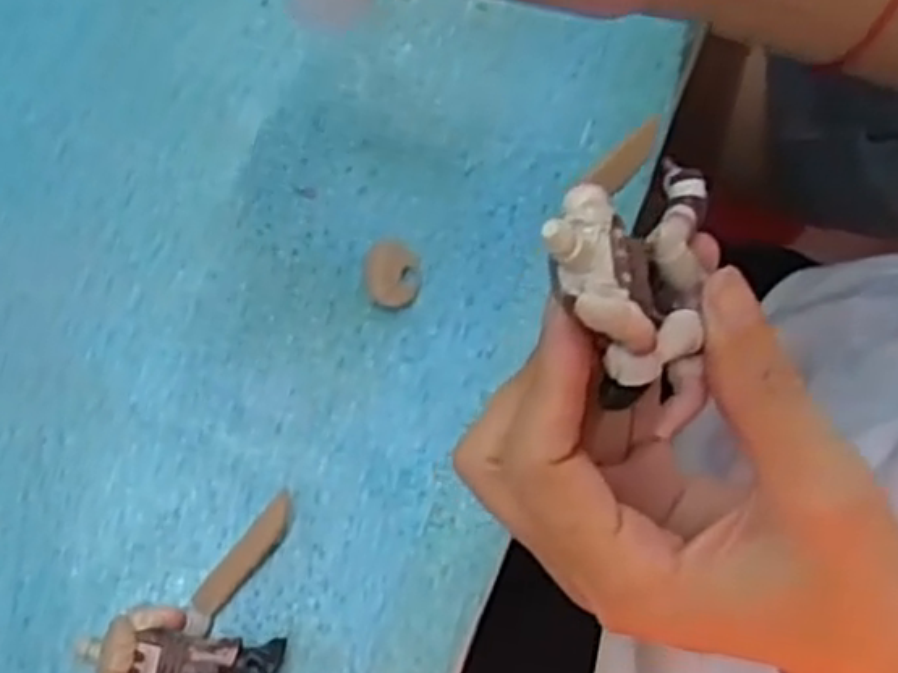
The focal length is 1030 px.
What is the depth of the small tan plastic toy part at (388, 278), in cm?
35.3
